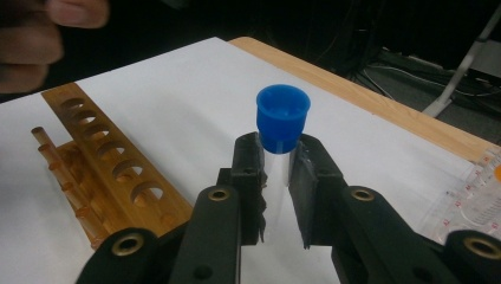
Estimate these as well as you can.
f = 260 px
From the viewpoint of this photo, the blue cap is 0.068 m away.
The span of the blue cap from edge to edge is 0.012 m.
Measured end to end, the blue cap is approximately 0.019 m.
